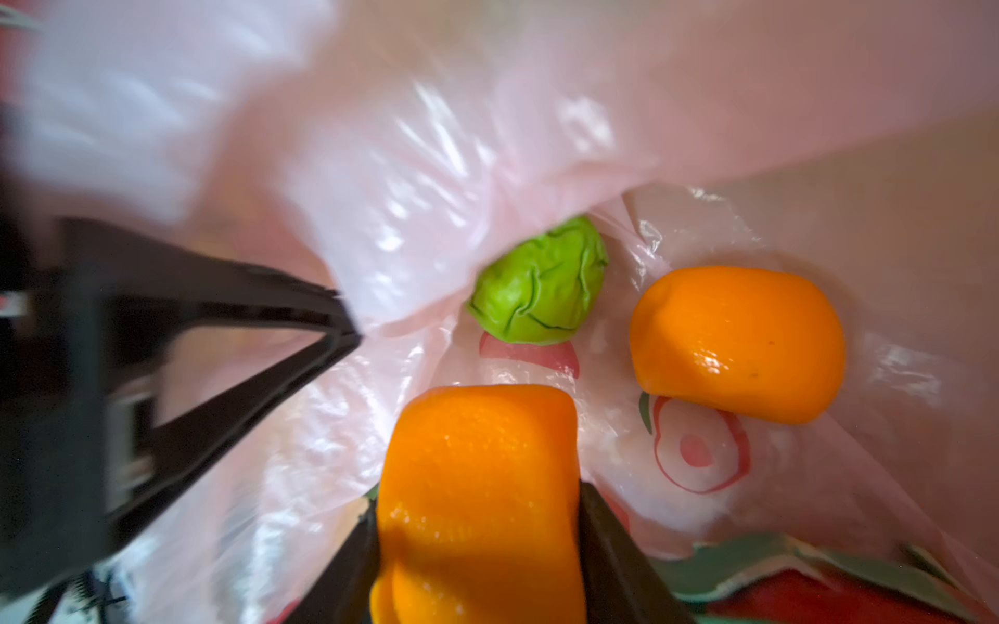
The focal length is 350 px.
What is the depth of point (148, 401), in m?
0.074
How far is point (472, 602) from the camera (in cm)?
6.7
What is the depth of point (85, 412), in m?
0.061
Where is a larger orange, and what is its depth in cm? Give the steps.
Pixel: (733, 334)
Endpoints: (724, 410), (753, 268)
Apparent span = sqrt((753 - 724)^2 + (410 - 268)^2) = 145 px
True span ≈ 5.3 cm
Depth = focal length * true span / apparent span = 350 * 5.3 / 145 = 12.8 cm
